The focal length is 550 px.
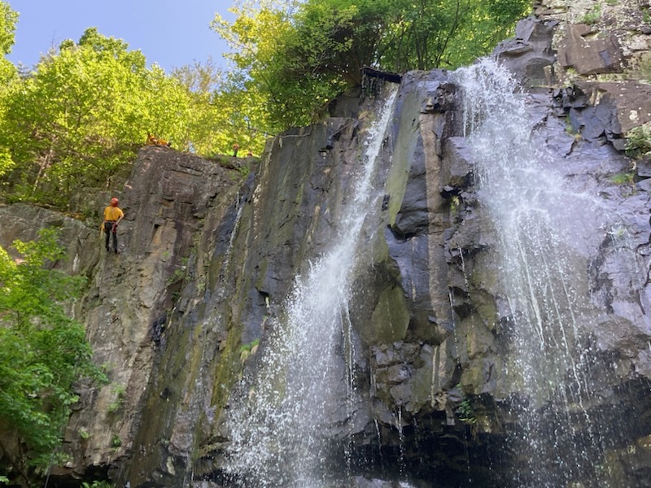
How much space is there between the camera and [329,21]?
14242 millimetres

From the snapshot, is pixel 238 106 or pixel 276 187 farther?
pixel 238 106

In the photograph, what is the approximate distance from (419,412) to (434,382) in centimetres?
46

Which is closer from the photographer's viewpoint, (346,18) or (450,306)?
(450,306)

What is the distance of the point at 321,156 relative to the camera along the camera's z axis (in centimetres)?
1240

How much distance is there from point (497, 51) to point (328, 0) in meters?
5.34

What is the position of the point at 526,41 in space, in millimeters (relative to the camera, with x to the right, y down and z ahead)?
(4122, -4155, 11367)

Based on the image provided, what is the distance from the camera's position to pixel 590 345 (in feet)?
22.0

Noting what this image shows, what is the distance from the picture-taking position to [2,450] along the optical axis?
11836 millimetres

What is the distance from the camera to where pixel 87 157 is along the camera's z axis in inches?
720

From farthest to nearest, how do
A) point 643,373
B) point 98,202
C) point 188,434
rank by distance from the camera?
point 98,202
point 188,434
point 643,373

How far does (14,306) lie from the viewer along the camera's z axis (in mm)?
11352

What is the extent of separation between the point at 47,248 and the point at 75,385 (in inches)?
125

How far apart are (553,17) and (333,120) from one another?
5.13 metres

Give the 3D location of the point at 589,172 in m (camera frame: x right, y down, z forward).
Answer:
(3.99, -1.08, 8.37)

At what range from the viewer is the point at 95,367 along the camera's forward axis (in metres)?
11.9

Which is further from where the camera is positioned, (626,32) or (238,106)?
(238,106)

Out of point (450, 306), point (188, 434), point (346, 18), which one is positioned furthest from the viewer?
point (346, 18)

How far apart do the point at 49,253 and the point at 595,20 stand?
41.6 feet

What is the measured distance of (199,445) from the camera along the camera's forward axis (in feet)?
30.8

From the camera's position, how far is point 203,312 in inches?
481

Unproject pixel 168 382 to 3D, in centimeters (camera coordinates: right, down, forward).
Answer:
(-329, 290, 1157)

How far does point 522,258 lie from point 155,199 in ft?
35.0
